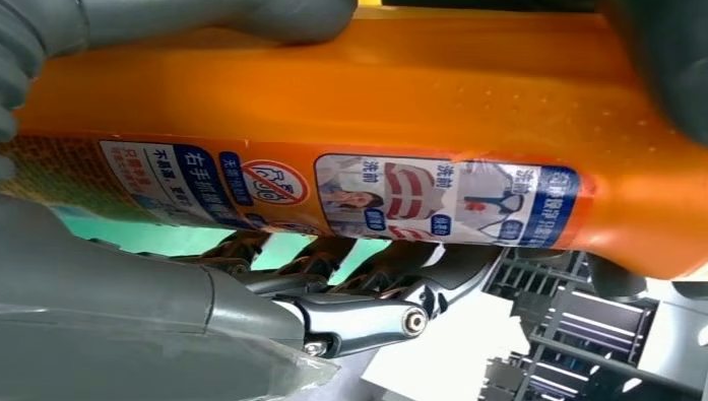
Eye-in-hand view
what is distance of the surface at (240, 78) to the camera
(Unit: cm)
11.3
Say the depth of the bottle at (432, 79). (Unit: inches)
4.1
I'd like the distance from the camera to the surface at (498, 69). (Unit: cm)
10.3
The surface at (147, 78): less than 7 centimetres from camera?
no
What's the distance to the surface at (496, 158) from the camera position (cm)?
10.7
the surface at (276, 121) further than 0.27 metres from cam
no
